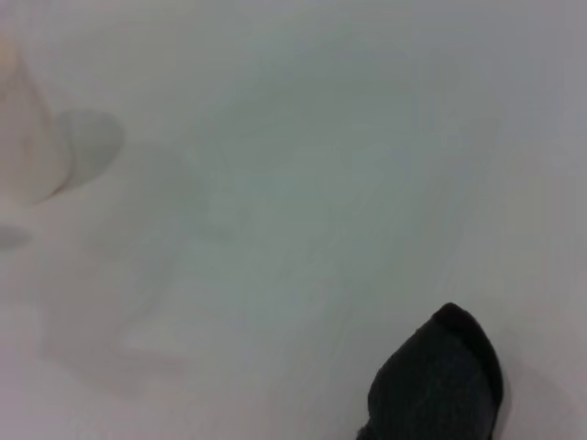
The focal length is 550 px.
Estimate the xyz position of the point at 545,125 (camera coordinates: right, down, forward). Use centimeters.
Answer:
(14.0, -5.5, 32.1)

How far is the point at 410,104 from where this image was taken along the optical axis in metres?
0.346

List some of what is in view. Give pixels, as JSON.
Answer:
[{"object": "rag", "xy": [439, 378]}]

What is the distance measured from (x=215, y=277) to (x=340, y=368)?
0.270ft

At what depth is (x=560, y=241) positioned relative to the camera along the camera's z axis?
0.900 ft

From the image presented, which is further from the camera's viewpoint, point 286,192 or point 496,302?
point 286,192

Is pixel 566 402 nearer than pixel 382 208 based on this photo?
Yes

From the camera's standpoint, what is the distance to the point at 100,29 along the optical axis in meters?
0.441

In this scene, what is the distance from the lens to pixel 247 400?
24.8 centimetres

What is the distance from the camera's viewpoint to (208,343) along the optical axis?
0.875ft

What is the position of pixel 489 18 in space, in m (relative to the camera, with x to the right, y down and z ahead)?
(0.130, -0.139, 0.384)

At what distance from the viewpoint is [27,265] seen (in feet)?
1.017

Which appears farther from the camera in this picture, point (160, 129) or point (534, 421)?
point (160, 129)

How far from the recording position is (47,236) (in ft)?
1.053

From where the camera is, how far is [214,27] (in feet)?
1.391

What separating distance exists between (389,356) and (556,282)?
8.6 cm

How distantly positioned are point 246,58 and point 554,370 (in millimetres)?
281

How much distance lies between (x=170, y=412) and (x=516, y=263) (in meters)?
0.176
